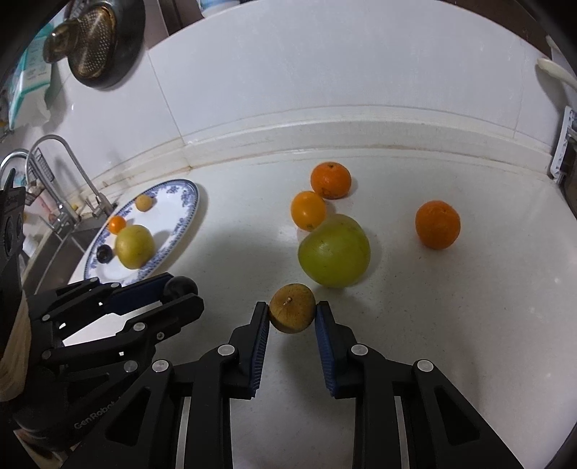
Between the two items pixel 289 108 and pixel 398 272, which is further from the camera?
pixel 289 108

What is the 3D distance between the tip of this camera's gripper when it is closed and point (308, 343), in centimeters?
2.8

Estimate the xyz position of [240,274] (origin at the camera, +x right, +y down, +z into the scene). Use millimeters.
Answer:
(-43, 22, 183)

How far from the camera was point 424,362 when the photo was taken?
0.06 meters

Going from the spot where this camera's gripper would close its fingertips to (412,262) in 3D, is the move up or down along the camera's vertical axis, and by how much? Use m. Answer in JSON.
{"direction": "up", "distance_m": 0.025}

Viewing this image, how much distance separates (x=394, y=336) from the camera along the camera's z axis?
4.98 inches

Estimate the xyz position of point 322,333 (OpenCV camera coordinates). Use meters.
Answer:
(0.013, 0.037, 0.092)

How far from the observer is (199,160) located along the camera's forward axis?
1.128ft

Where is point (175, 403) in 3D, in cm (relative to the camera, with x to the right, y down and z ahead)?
(-4.1, 5.4, 5.5)

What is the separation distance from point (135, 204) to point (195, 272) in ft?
0.77

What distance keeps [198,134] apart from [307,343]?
0.36 metres

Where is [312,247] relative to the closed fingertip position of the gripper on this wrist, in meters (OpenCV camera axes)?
(0.012, -0.037, 0.007)

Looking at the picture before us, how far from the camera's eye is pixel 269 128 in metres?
0.29

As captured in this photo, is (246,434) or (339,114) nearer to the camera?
(246,434)

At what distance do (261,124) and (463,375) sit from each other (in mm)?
371

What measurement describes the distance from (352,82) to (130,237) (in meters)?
0.33

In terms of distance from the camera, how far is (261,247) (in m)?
0.20

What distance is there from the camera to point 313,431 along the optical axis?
0.319 feet

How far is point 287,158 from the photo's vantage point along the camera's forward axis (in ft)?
0.98

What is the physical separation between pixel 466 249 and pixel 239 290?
200 millimetres

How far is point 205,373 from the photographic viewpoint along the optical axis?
0.205 feet

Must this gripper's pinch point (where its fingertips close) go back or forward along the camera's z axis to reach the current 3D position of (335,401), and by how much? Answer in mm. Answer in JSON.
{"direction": "back", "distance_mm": 21}

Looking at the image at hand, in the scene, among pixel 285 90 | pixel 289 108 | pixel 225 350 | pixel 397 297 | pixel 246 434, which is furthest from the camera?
pixel 289 108

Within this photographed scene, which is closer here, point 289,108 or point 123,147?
point 289,108

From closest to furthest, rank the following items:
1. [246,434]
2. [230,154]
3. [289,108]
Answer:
1. [246,434]
2. [289,108]
3. [230,154]

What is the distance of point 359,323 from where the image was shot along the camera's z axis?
138 mm

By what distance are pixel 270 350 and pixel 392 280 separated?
10.1cm
